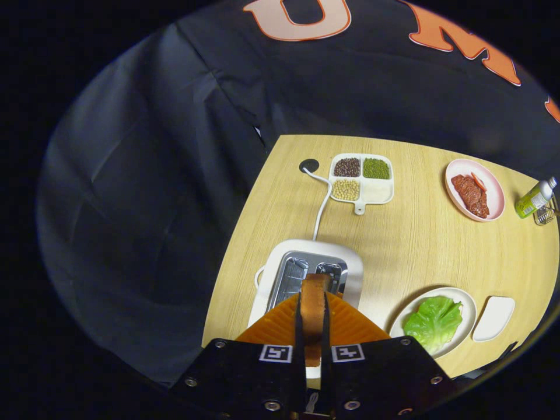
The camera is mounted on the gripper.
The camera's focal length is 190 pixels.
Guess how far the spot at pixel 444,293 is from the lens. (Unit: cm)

22.5 centimeters

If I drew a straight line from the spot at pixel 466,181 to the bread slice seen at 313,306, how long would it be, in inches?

19.9 inches

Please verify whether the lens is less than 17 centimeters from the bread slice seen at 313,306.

Yes

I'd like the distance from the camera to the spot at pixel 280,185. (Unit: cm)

51.3 centimeters

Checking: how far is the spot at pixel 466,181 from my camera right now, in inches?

11.8 inches

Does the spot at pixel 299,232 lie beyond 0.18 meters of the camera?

Yes

